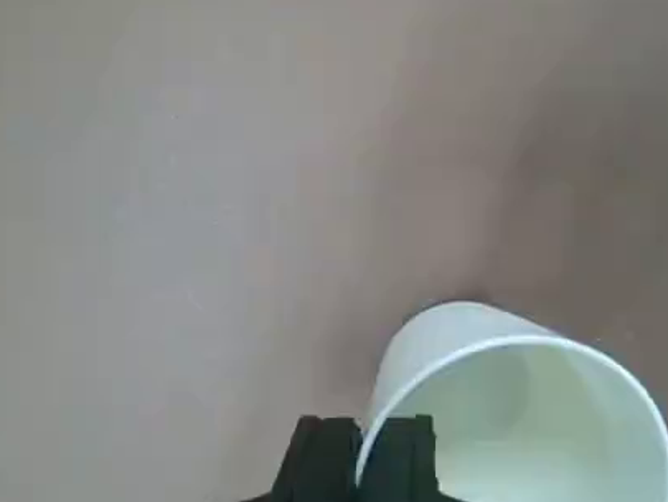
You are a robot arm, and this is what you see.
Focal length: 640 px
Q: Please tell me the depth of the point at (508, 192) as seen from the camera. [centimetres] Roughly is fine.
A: Around 21 cm.
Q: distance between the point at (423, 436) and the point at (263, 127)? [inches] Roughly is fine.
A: Around 5 in.
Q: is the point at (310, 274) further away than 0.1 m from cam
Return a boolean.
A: True
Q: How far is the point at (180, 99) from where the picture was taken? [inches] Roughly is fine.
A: Around 9 in.
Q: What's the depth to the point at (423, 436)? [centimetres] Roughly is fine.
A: Around 14 cm.
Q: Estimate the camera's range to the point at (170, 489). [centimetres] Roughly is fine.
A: Around 24 cm.
